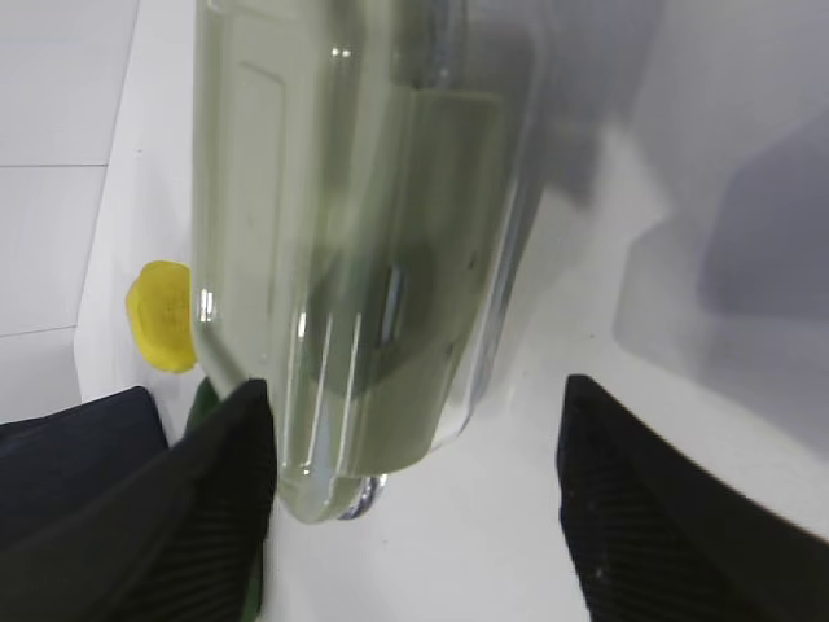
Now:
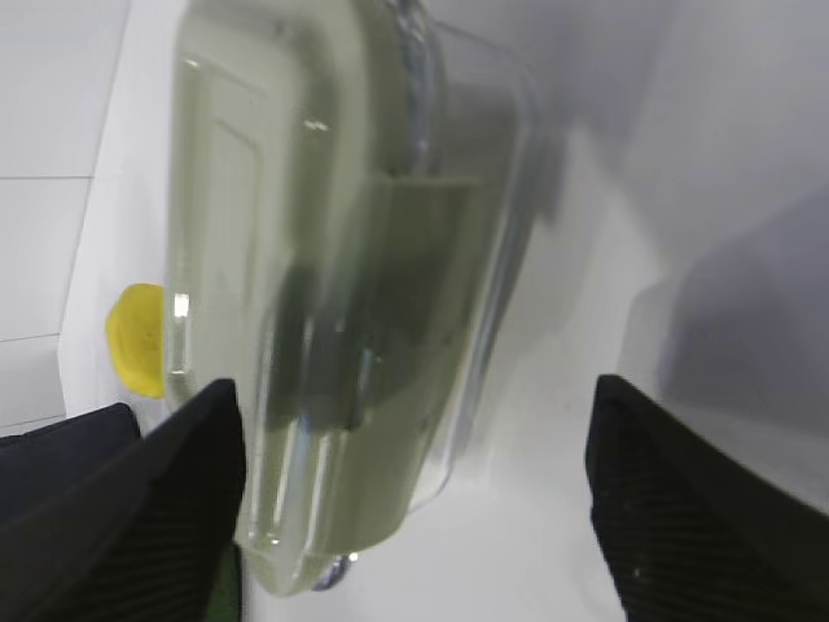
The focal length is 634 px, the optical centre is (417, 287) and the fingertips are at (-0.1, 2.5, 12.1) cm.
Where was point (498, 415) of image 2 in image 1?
[517, 352]
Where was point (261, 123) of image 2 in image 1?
[286, 54]
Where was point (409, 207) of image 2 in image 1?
[434, 118]
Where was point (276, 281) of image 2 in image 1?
[306, 211]
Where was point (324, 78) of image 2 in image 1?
out of view
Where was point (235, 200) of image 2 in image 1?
[261, 139]
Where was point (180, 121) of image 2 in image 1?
[203, 68]
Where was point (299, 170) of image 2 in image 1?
[326, 93]
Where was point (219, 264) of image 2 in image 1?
[247, 208]
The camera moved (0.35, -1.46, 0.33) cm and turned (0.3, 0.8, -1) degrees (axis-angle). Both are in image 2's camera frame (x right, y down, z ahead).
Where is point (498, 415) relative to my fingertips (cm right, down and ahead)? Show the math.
In image 1: (517, 352)
Lens distortion: small
Without the rotation = (517, 352) rotated by (-0.3, -0.8, 1) degrees = (507, 357)
Shift in y = 357 - 415 = -58 px
Pixels from centre = 357 - 287 = 70 px
Depth = (focal length · move down - pixels from centre · move ahead) / shift = (634 · (-1.46) - 70 · 0.33) / (-58) = (-925.64 - 23.1) / (-58) = -948.74 / (-58) = 16.4 cm
Right of the camera = (x - centre x) · depth / focal length = (498 - 417) · 16.4 / 634 = 2.1 cm
Down from the camera = (y - centre y) · depth / focal length = (415 - 287) · 16.4 / 634 = 3.3 cm
Offset = (right, down, depth) - fingertips = (2.1, 3.3, 16.4) - (-0.1, 2.5, 12.1) = (2.2, 0.8, 4.3) cm
Would closing now pinch that exact spot? no
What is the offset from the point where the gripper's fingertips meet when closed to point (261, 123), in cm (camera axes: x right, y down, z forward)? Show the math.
In image 1: (286, 54)
Lens distortion: small
Without the rotation = (286, 54) rotated by (-0.3, -0.8, 1) degrees = (281, 55)
Shift in y = 55 - 123 = -68 px
Pixels from centre = 55 - 287 = -232 px
Depth = (focal length · move down - pixels from centre · move ahead) / shift = (634 · (-1.46) - (-232) · 0.33) / (-68) = (-925.64 - (-76.56)) / (-68) = -849.08 / (-68) = 12.5 cm
Right of the camera = (x - centre x) · depth / focal length = (261 - 417) · 12.5 / 634 = -3.1 cm
Down from the camera = (y - centre y) · depth / focal length = (123 - 287) · 12.5 / 634 = -3.2 cm
Offset = (right, down, depth) - fingertips = (-3.1, -3.2, 12.5) - (-0.1, 2.5, 12.1) = (-3.0, -5.7, 0.4) cm
Would closing now pinch that exact spot? no
